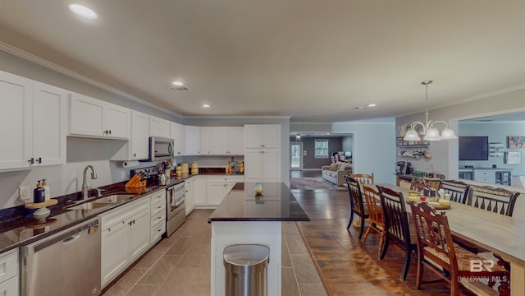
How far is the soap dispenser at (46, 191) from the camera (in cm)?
208.8
